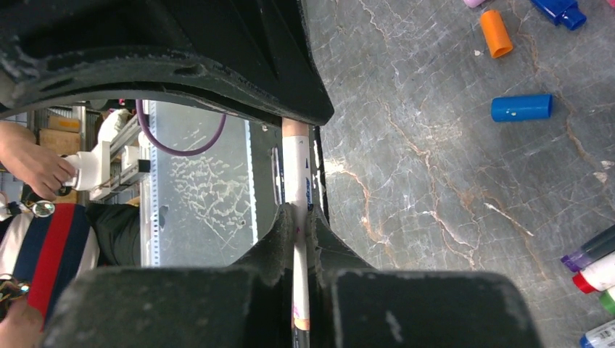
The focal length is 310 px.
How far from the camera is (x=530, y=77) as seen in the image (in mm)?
202

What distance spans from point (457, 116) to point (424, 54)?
0.06m

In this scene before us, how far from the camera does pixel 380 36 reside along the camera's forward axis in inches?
11.22

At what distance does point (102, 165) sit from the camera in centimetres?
85.3

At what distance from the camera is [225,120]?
0.47m

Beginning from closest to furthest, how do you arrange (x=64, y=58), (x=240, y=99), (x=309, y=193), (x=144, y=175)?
1. (x=64, y=58)
2. (x=240, y=99)
3. (x=309, y=193)
4. (x=144, y=175)

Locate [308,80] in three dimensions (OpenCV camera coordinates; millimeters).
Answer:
(1, -42, 141)

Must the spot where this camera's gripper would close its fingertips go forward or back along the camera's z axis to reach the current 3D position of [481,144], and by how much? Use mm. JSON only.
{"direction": "forward", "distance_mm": 72}

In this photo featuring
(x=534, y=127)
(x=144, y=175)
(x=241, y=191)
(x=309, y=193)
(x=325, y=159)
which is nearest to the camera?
(x=309, y=193)

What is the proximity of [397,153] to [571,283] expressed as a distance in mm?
142

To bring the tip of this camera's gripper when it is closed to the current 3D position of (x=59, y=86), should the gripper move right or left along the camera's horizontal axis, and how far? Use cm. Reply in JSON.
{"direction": "left", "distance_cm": 5.4}

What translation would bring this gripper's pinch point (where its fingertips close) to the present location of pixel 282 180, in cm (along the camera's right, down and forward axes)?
(-2.6, -1.1, 22.3)

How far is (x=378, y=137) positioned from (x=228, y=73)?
0.20 meters

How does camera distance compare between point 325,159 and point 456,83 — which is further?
point 325,159

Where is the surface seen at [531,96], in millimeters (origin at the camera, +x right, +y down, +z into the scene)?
(140, -48, 192)

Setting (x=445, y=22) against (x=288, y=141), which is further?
(x=445, y=22)

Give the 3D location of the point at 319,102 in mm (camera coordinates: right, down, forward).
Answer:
(6, -34, 146)

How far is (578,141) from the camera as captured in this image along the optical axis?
0.18 meters

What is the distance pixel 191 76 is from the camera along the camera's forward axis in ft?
0.31

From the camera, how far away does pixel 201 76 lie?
0.312 feet

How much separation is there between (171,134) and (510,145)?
0.58 meters

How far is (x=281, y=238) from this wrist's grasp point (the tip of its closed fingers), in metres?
0.05

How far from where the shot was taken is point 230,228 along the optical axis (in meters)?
0.45

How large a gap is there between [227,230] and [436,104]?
1.078 feet

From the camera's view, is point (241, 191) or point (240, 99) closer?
point (240, 99)

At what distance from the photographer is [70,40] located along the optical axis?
6.4 cm

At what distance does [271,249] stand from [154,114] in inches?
27.42
